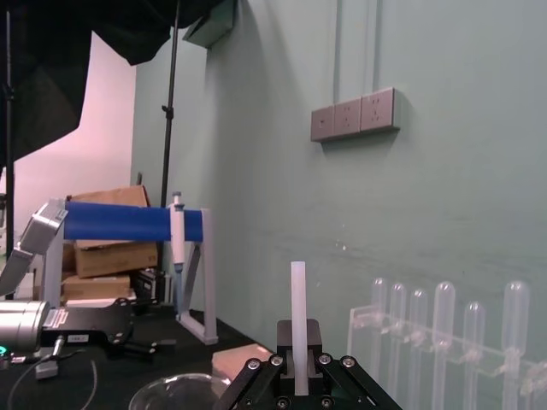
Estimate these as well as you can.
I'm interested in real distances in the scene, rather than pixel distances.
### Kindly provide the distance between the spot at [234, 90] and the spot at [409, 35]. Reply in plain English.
Around 0.77 metres, point to point.

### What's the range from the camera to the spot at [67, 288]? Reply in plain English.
Depth: 1.64 metres.

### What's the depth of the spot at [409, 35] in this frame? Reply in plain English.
About 0.76 metres from the camera.

